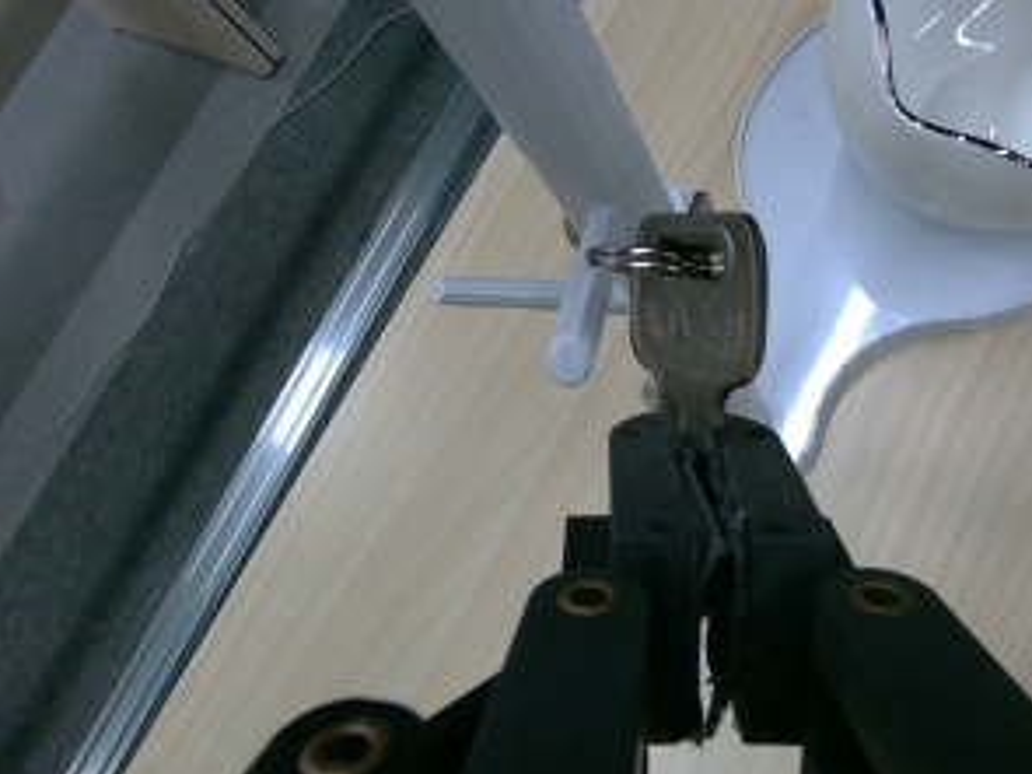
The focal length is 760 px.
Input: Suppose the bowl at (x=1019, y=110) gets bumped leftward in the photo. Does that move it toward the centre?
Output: yes
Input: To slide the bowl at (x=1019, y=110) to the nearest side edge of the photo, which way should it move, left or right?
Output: right
